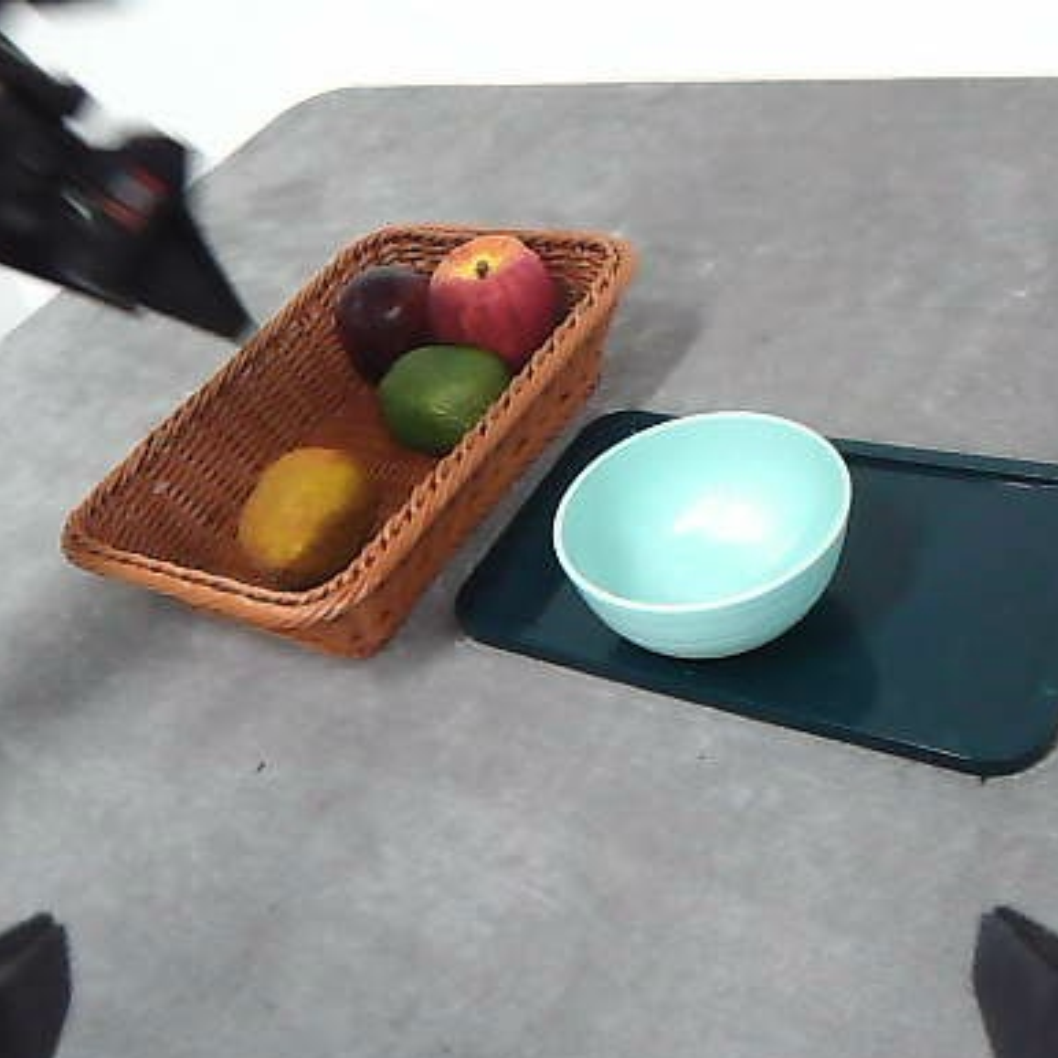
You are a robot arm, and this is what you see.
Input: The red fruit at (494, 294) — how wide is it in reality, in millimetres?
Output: around 69 millimetres
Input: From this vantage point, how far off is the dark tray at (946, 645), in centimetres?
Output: around 48.7 centimetres
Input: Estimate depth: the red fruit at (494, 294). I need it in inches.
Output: around 24.7 inches
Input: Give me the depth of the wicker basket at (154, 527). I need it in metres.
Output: around 0.638 metres
